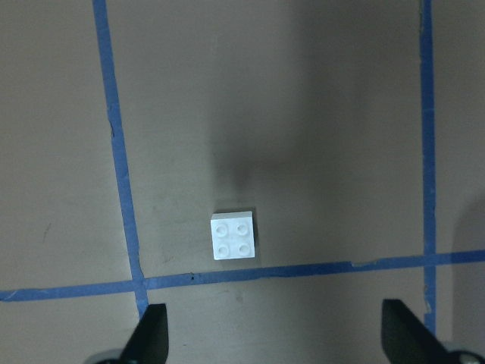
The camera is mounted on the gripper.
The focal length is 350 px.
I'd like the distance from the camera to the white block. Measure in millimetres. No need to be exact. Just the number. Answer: 267
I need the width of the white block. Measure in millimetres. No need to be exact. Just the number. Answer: 31
